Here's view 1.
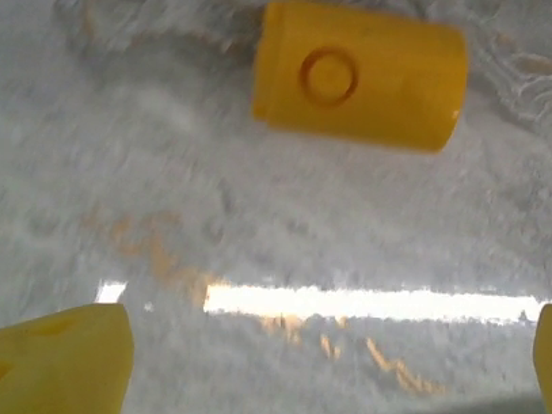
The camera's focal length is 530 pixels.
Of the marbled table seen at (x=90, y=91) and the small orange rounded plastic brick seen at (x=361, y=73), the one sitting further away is the marbled table.
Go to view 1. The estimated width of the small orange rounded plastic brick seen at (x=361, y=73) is 3.1 centimeters.
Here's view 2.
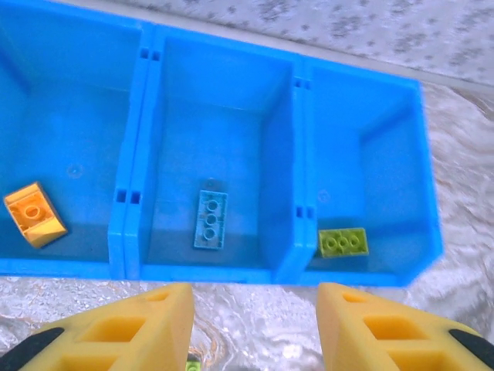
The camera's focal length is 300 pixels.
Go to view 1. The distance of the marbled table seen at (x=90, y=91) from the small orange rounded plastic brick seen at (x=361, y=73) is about 7.5 centimeters.
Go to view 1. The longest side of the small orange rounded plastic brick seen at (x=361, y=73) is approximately 4.9 centimeters.
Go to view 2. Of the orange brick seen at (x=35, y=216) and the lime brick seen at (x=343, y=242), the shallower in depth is the orange brick.
